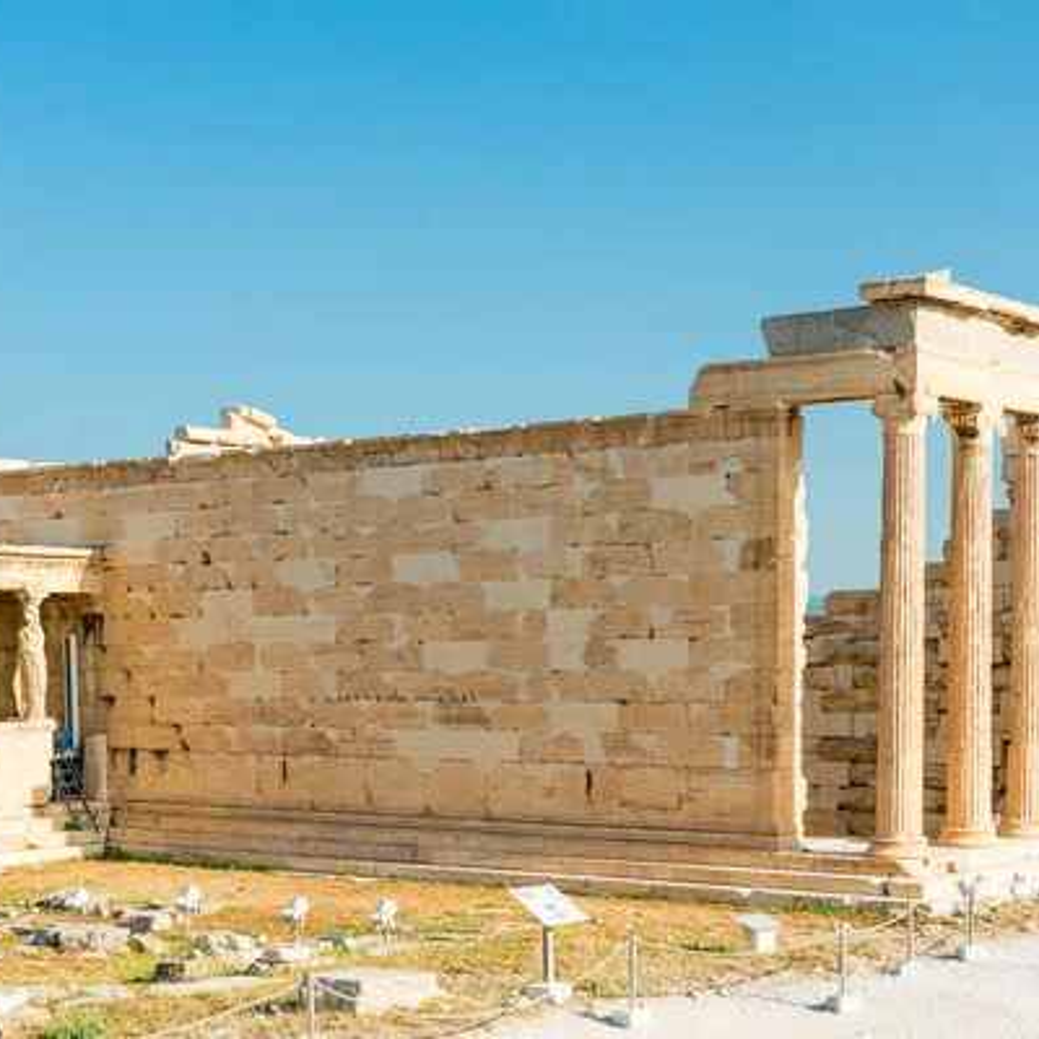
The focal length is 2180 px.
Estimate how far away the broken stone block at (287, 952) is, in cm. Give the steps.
Endpoints: (263, 952), (311, 955)
Actual size ≈ 37.2 cm
Apparent size = sqrt((311 - 263)^2 + (955 - 952)^2) = 48 px
Depth = focal length * actual size / apparent size = 2180 * 37.2 / 48 = 1689.5 cm
